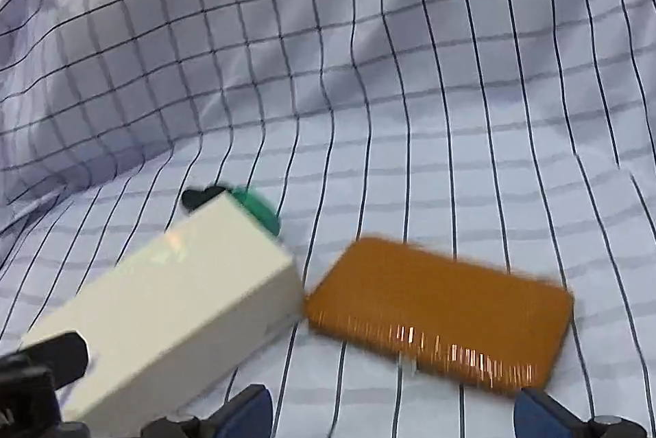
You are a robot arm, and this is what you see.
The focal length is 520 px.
How far from the checked lilac cloth at (520,58) is the flat orange pack at (438,318)? Measure in centimeters.
It comes to 22.9cm.
How far does the flat orange pack at (438,318) lie from the point of view of this shot? Measure in centimeters.
The depth is 27.9cm.
Which one is closer up, the checked lilac cloth at (520,58) or the white box at (170,318)?
The closer one is the white box.
Please estimate the real-world length of the flat orange pack at (438,318), taking its longest visible dimension. Measure in centimeters.
About 14.6cm.
